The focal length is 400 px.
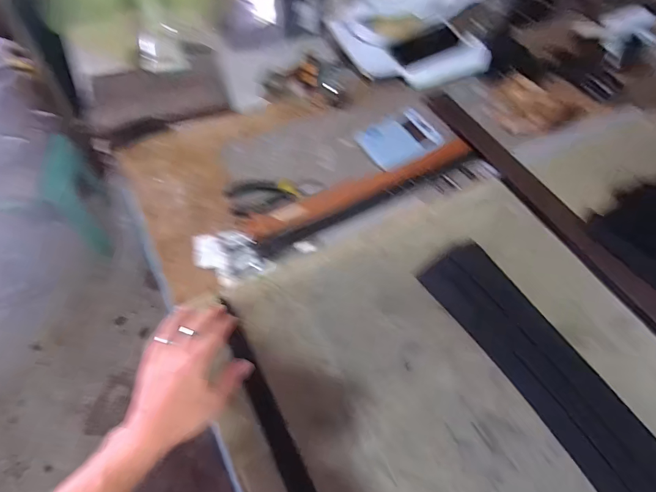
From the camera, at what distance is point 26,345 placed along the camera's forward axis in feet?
4.36

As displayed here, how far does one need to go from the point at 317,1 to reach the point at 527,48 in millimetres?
524

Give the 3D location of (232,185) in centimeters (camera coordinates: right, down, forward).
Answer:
(-15.8, -9.9, 64.8)

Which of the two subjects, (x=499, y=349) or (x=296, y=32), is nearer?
(x=499, y=349)

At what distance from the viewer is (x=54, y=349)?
1329 millimetres

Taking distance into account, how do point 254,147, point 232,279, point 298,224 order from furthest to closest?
1. point 254,147
2. point 298,224
3. point 232,279

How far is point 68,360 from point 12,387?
0.598 feet

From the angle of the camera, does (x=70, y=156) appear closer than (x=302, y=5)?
No

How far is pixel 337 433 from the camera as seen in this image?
448mm

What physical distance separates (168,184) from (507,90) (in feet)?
2.28

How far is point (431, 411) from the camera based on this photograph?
1.519ft

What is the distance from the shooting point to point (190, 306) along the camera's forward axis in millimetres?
513

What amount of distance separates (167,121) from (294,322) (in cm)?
44.6

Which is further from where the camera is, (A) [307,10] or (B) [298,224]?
(A) [307,10]

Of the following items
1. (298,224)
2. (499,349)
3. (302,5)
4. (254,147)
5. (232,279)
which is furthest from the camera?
(302,5)

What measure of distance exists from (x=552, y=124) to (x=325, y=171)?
0.46 m

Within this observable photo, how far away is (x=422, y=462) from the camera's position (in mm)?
437

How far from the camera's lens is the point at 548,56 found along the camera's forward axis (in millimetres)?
902

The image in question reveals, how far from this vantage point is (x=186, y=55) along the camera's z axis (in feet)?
2.92

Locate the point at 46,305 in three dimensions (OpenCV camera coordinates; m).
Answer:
(-0.981, 0.209, 1.372)

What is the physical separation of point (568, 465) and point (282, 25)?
1096 mm

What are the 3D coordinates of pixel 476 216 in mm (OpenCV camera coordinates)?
(238, -48, 635)

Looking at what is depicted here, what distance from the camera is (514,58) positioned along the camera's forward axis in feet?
2.95
